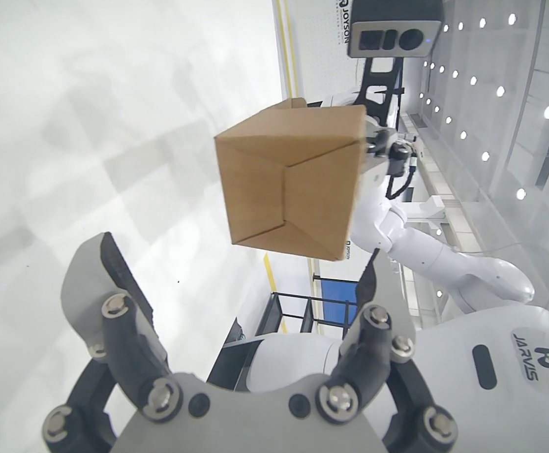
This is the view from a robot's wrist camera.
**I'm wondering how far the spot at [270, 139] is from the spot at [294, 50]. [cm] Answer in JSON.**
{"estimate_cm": 322.0}

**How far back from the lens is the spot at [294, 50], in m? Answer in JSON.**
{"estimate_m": 2.697}

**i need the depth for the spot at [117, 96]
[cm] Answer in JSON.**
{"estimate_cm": 19.5}

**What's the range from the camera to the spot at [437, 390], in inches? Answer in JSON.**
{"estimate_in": 14.0}

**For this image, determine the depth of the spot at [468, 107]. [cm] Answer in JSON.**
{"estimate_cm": 489.4}

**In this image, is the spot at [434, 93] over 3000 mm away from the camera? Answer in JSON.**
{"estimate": true}

